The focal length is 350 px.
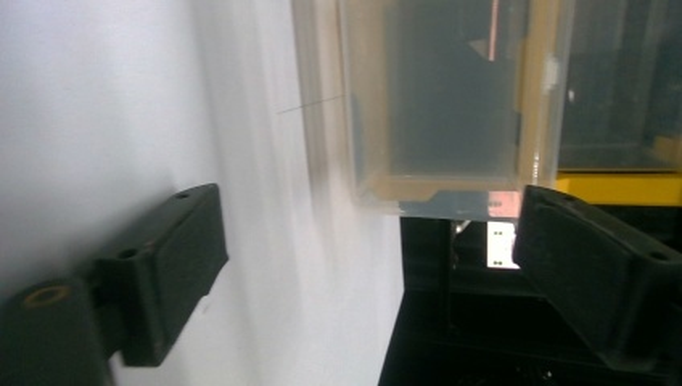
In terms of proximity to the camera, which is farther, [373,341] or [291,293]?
[373,341]

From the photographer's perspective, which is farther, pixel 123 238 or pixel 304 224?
pixel 304 224

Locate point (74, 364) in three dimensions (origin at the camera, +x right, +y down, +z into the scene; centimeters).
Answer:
(-3.4, 2.2, 4.5)

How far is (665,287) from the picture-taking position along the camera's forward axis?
62 millimetres

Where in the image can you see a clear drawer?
[435,105]

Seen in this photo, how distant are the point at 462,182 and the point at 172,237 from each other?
0.195 m

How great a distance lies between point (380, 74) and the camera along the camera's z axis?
0.222 m

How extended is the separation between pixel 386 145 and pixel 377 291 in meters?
0.168

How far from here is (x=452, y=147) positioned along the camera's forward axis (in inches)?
8.95

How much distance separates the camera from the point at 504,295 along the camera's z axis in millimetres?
1207

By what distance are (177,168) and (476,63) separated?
0.183 m

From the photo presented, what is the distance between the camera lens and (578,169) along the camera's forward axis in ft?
0.695

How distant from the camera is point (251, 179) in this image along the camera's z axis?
13.3cm

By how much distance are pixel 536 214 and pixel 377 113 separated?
15.3cm

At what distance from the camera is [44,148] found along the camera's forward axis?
6.6 cm

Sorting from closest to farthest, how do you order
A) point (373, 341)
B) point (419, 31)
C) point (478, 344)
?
1. point (419, 31)
2. point (373, 341)
3. point (478, 344)

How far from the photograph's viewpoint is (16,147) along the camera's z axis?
2.42 inches

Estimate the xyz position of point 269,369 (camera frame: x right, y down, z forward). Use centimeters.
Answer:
(-3.0, 7.5, 14.7)
